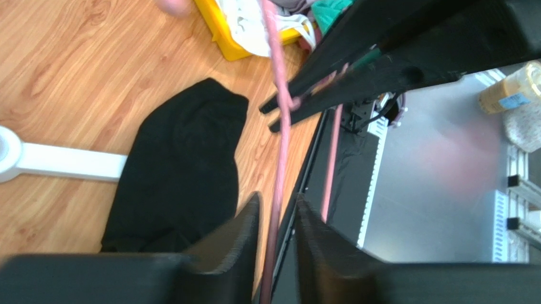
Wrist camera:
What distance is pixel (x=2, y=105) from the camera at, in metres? 0.362 m.
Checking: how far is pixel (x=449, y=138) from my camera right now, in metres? 0.679 m.
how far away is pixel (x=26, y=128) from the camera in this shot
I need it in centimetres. 36.5 cm.
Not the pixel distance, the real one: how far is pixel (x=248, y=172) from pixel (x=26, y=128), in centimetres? 27.5 cm.
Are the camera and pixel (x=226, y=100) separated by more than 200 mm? Yes.
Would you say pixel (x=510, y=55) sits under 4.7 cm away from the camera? No.
